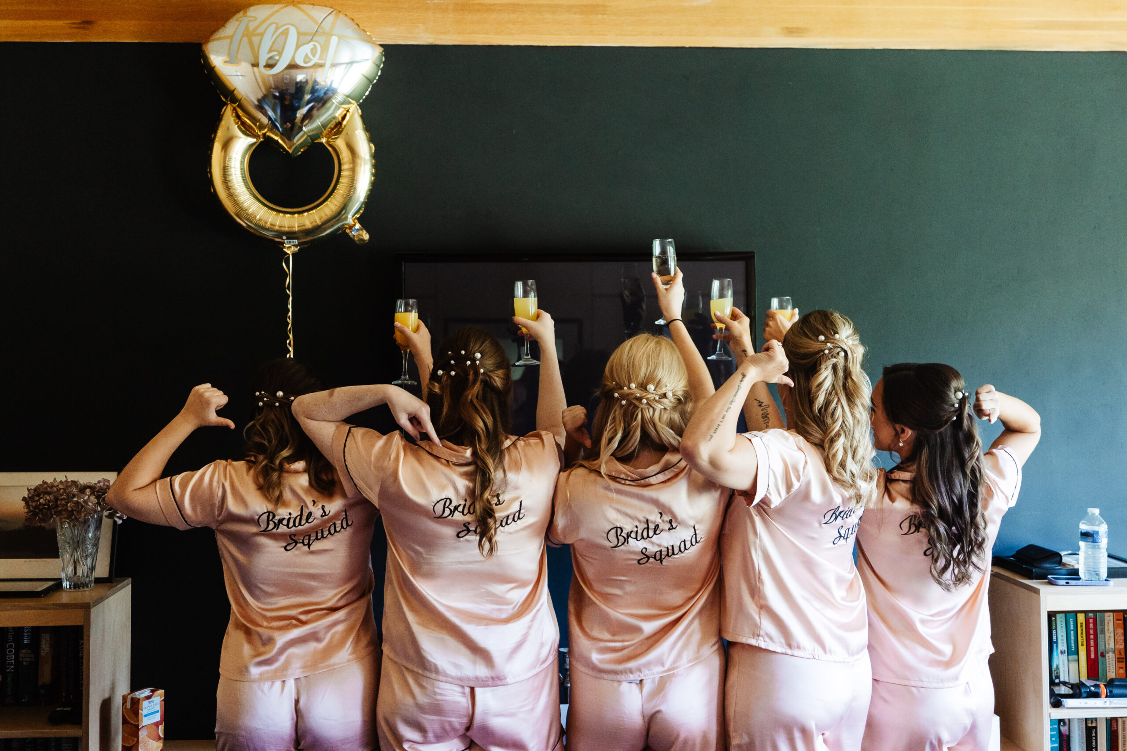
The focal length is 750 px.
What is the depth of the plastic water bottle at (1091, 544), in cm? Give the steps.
Opposite edges: (1093, 508), (1092, 581)
Real size ~ 25.2 cm
Apparent size = sqrt((1093 - 1092)**2 + (581 - 508)**2) = 73 px
Depth = focal length * real size / apparent size = 750 * 25.2 / 73 = 258.9 cm
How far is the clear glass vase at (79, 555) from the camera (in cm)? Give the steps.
Opposite edges: (79, 521), (87, 589)
Real size ~ 22.3 cm
Apparent size = sqrt((87 - 79)**2 + (589 - 521)**2) = 68 px
Depth = focal length * real size / apparent size = 750 * 22.3 / 68 = 246.0 cm
